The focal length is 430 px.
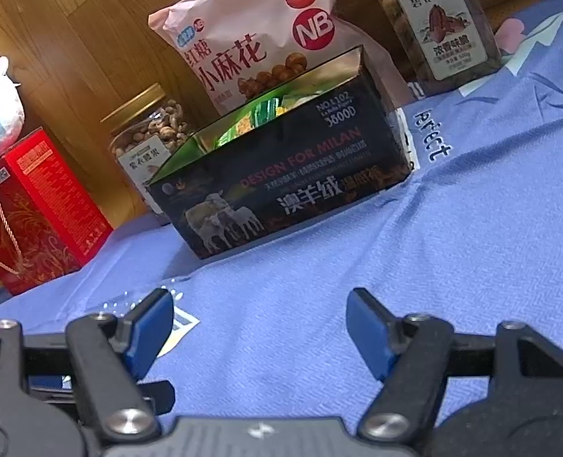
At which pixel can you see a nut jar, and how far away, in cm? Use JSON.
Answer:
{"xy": [150, 138], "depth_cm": 47.1}

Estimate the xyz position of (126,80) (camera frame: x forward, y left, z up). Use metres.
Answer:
(0.531, 0.208, 0.199)

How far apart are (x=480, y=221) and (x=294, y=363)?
4.92 inches

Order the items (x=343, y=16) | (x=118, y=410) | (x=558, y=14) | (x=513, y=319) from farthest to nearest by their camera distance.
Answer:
(x=343, y=16) > (x=558, y=14) > (x=513, y=319) > (x=118, y=410)

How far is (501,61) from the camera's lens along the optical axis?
14.18 inches

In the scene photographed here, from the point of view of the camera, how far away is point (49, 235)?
52.7 cm

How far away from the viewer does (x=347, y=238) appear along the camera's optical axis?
274mm

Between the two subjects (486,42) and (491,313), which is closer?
(491,313)

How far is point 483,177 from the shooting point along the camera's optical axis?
0.796 ft

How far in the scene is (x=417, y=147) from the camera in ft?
1.098

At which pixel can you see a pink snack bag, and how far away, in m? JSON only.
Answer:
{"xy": [270, 18], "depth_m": 0.405}

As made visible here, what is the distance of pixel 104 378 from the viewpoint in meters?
0.068

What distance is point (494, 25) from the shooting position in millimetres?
414

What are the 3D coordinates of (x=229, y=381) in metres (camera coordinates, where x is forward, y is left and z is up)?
(0.227, 0.028, -0.085)

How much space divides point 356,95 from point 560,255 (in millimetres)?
169

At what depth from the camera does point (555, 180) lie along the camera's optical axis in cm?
20.6

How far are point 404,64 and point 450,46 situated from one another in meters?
0.081

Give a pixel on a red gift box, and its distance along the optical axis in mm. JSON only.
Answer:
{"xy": [28, 211], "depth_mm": 508}

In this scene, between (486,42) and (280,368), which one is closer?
(280,368)

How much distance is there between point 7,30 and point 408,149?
57.4cm

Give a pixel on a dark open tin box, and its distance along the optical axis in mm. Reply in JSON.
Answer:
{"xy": [282, 193], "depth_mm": 328}
